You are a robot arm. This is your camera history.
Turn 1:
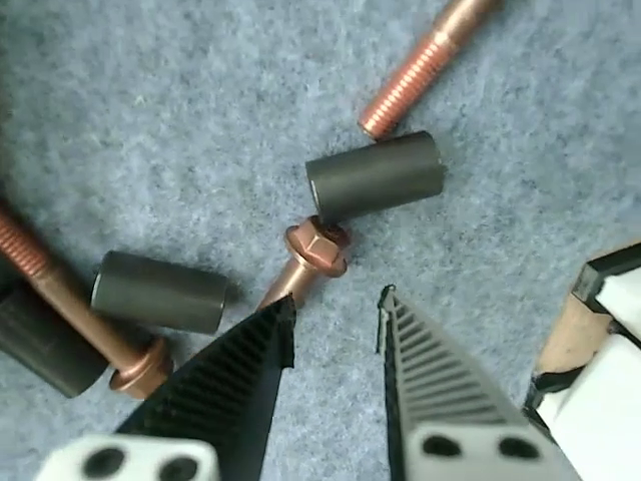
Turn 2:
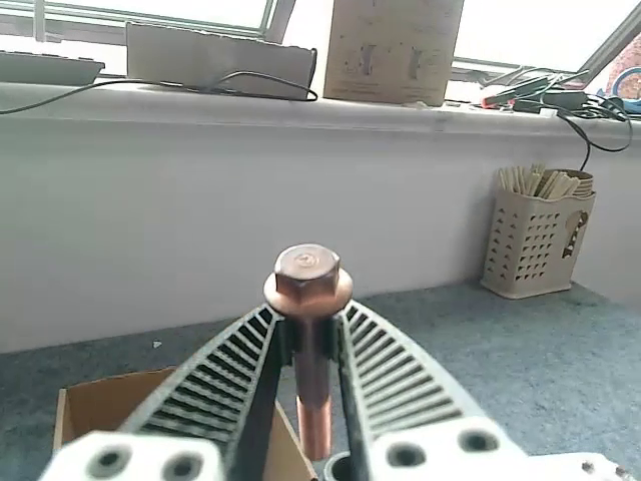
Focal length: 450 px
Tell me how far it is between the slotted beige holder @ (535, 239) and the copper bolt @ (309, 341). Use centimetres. 60.8 cm.
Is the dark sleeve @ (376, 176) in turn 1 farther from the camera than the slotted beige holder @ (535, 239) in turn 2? Nope.
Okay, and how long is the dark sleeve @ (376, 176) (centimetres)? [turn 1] 3.4 cm.
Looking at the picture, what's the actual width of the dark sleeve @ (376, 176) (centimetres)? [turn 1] 1.8 cm.
